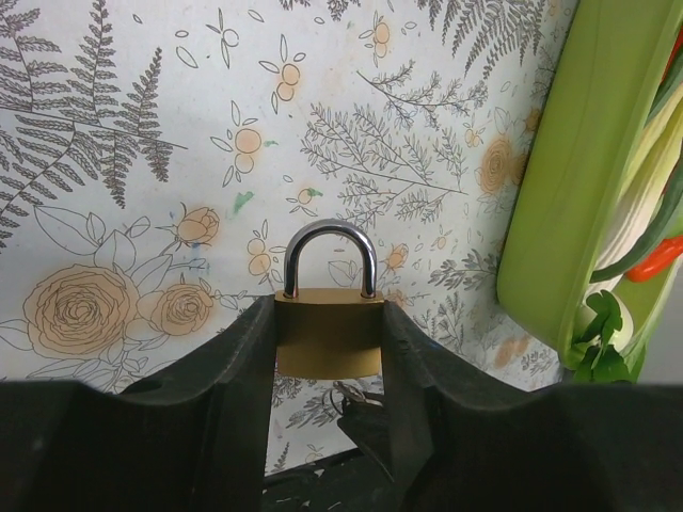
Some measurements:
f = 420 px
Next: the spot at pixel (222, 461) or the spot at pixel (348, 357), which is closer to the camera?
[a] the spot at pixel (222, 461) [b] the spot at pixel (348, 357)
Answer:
[a]
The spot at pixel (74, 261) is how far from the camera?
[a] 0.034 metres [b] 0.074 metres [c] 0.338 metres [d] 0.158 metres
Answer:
[d]
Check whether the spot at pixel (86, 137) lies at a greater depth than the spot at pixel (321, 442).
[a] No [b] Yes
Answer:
[a]
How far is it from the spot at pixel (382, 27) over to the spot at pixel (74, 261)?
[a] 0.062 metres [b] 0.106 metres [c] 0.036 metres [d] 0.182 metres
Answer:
[d]
